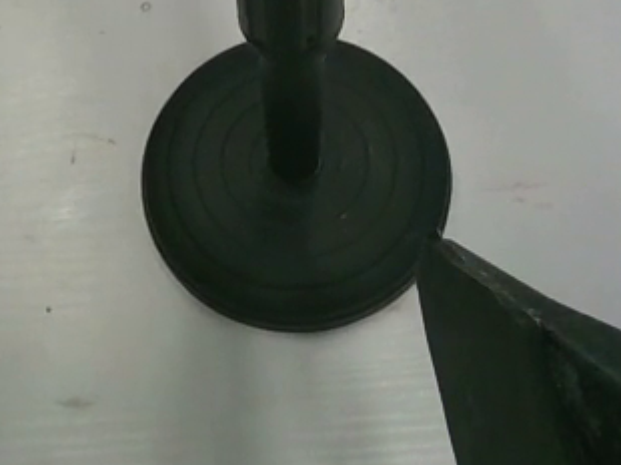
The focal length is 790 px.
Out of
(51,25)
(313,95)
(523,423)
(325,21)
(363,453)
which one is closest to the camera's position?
(523,423)

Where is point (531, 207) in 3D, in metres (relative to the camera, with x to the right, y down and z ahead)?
(0.077, -0.009, 0.288)

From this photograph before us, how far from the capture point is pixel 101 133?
293 mm

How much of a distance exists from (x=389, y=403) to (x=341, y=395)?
1.6 centimetres

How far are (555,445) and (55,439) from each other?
0.20 m

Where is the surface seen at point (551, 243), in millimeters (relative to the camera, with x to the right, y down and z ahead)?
(83, 3, 284)

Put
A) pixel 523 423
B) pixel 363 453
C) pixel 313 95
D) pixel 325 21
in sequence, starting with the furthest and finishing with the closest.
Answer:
pixel 363 453 > pixel 313 95 > pixel 325 21 > pixel 523 423

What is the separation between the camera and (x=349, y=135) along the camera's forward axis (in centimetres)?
28.0

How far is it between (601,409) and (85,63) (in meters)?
0.26

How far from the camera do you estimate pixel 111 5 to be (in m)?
0.31

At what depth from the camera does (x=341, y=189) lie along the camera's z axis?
0.28 m

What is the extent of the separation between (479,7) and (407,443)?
16.7 centimetres

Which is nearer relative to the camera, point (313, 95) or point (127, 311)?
point (313, 95)

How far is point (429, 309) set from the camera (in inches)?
5.83

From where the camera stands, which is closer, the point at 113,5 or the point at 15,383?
the point at 15,383

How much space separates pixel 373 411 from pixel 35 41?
0.19 meters

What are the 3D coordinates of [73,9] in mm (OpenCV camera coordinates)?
(-97, -92, 308)

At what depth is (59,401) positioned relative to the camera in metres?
0.26

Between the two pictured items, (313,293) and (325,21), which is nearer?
(325,21)

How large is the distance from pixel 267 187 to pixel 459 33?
10.1 centimetres

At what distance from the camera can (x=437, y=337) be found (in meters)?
0.14

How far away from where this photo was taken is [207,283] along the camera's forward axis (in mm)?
268

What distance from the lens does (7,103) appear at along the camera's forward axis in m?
0.29
